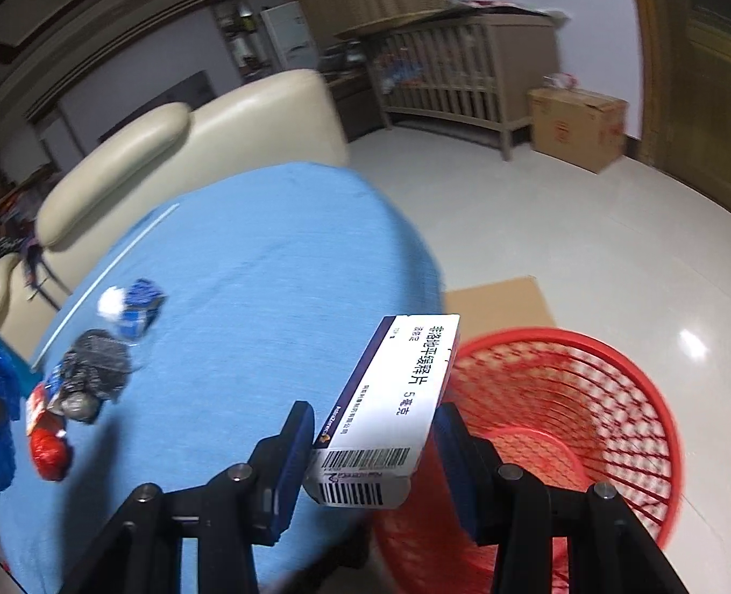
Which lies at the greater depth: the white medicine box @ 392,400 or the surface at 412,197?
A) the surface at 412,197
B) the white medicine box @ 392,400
A
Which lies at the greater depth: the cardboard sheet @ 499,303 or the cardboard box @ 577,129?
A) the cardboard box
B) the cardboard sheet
A
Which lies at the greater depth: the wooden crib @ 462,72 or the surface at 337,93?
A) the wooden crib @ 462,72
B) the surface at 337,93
B
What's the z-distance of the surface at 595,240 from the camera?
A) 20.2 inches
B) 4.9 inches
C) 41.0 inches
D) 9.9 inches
C
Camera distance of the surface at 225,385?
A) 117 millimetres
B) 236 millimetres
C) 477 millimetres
B
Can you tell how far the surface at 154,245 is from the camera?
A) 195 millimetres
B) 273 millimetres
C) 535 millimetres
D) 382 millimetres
C
